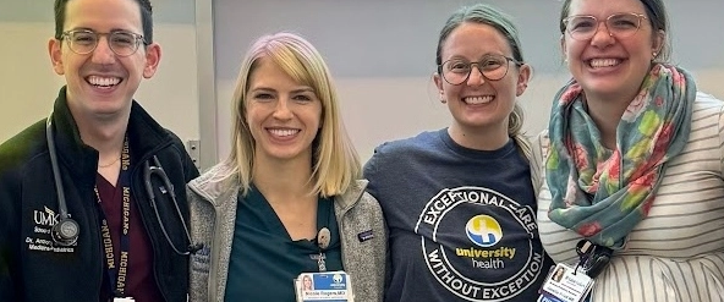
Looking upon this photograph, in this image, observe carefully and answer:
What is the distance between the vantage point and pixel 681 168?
1.61m

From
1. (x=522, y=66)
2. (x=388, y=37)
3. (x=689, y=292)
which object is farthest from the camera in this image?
(x=388, y=37)

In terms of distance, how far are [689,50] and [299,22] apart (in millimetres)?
1203

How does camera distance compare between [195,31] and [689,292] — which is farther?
[195,31]

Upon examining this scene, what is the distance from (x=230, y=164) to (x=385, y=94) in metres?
0.76

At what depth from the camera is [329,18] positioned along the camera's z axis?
2.52 metres

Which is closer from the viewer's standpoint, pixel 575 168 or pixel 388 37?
pixel 575 168

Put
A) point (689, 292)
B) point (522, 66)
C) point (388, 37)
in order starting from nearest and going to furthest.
point (689, 292) → point (522, 66) → point (388, 37)

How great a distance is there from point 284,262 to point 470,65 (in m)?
0.60

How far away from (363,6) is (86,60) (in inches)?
38.4

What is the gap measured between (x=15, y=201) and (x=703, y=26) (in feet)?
6.35

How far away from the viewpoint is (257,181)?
1861 mm

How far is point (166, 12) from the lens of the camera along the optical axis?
2517 mm

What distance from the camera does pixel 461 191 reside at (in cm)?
184

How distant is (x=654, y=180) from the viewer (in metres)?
1.59

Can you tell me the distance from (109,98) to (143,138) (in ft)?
0.40

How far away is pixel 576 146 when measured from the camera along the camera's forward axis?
1.75m

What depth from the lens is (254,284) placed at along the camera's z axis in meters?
1.75

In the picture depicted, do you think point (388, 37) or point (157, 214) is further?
point (388, 37)

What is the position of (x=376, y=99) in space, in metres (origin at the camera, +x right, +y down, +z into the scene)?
(0.05, -0.16, 2.54)

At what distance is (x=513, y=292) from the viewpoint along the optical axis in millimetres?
1764

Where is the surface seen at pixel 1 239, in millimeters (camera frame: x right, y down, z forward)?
(-670, 165, 1638)

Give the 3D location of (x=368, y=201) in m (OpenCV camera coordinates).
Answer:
(0.02, 0.11, 1.86)
